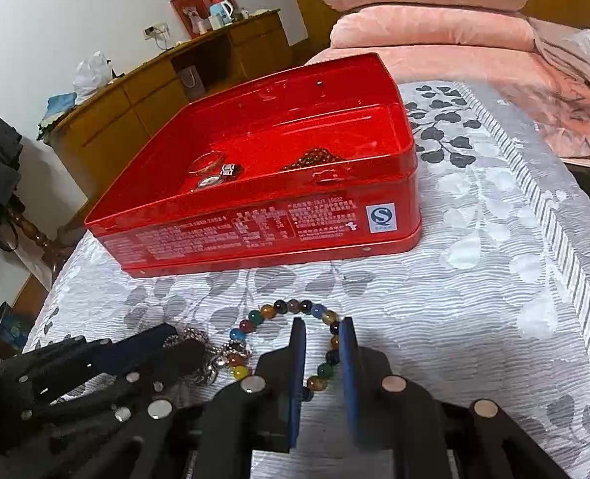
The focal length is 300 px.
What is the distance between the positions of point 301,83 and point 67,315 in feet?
1.17

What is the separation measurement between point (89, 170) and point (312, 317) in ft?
5.38

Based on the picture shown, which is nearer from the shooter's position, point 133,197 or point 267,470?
point 267,470

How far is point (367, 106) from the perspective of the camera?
0.32 m

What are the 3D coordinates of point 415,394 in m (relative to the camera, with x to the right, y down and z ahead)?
(0.031, 0.041, 0.068)

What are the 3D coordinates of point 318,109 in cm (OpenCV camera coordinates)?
(2.6, -15.3, 33.2)

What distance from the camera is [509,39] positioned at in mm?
524

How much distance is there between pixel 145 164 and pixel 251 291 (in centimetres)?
19.0

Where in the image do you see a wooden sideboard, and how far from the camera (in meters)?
(162, 94), 1.528 meters

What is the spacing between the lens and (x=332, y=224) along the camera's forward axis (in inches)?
6.37

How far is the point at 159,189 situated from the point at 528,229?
0.33 meters

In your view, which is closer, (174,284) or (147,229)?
(147,229)

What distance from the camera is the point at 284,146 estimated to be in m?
0.31

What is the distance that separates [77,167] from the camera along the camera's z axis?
4.479 feet

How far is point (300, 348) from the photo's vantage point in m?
0.10

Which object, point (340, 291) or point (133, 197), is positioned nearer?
point (340, 291)

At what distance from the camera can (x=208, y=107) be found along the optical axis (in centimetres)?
34.6

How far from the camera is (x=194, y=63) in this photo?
178.9cm

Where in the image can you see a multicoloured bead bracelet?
(290, 310)

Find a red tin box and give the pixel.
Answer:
[270,222]
